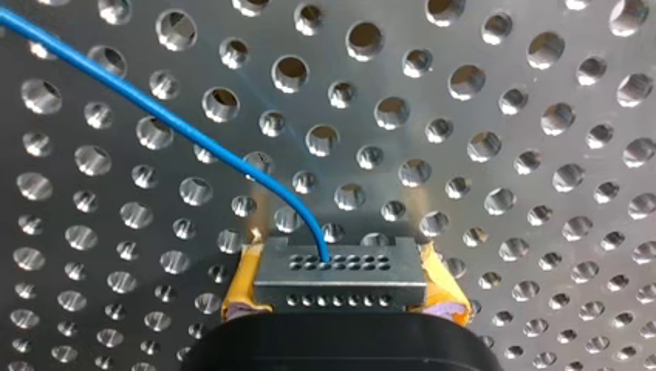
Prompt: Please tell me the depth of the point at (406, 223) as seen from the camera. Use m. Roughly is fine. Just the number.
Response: 0.14

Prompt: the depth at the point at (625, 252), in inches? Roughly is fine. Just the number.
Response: 6

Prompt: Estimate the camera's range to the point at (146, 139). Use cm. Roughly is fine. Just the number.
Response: 13

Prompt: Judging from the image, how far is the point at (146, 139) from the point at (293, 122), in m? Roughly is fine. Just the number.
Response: 0.04

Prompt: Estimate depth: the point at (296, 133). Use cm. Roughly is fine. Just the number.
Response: 13

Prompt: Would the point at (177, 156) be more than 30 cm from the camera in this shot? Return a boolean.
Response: false

